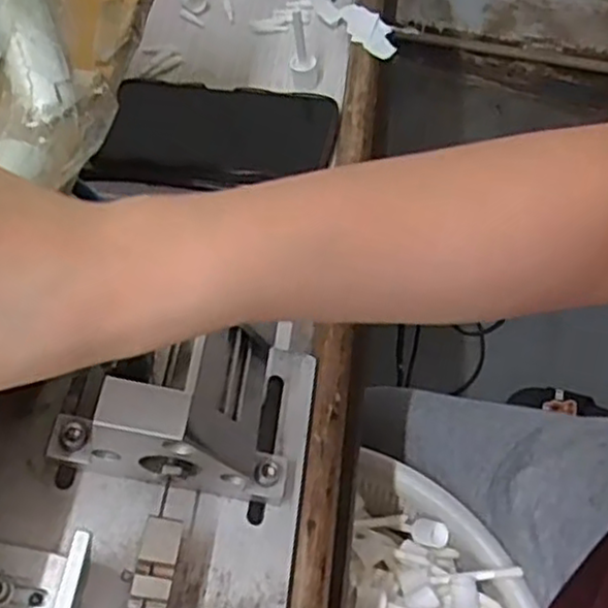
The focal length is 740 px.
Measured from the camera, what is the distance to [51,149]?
0.32 metres

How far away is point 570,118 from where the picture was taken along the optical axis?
5.132 feet

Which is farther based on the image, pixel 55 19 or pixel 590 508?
pixel 590 508

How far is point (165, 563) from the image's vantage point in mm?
308

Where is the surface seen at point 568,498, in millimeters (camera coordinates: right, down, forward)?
(177, 130, 500)

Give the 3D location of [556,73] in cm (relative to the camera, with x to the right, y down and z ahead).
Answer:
(53.7, -48.9, 154.8)

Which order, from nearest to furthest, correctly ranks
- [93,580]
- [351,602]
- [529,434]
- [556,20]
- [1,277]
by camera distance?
[1,277] → [93,580] → [351,602] → [529,434] → [556,20]

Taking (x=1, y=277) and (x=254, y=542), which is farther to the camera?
(x=254, y=542)

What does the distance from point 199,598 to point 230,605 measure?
0.01 meters

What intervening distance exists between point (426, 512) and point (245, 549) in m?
0.24

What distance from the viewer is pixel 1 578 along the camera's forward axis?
0.32m

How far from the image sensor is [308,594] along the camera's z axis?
13.88 inches

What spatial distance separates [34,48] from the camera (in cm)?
34.3

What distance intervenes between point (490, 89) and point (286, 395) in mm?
1424

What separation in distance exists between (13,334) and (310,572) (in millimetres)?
208

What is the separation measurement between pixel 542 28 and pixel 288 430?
1368 mm

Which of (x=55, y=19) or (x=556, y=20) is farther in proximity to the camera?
(x=556, y=20)

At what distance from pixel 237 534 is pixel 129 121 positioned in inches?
11.89

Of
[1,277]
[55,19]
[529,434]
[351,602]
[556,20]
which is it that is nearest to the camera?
[1,277]

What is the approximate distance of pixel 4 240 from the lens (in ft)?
0.68

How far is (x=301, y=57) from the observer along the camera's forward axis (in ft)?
1.72

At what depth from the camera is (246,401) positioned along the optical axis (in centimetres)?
34.4

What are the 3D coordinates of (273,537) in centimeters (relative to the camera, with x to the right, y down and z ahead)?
(-1.5, 11.1, 35.7)
